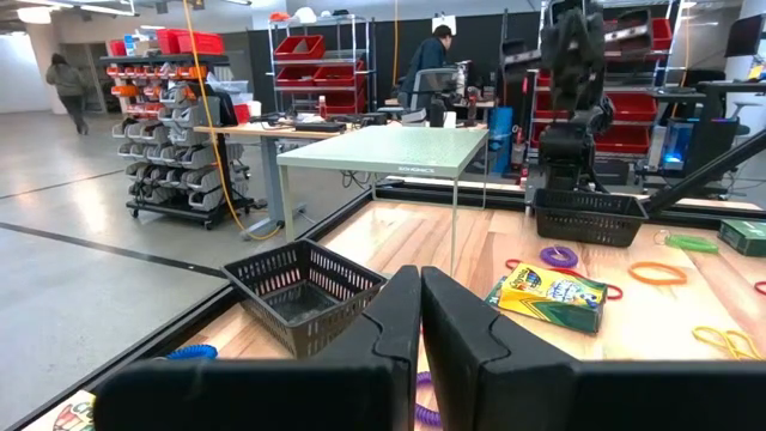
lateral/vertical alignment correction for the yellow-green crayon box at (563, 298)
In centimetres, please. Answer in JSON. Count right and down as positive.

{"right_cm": 17.3, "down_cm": 15.9}

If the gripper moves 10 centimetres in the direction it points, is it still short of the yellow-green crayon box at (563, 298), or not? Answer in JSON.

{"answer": true}

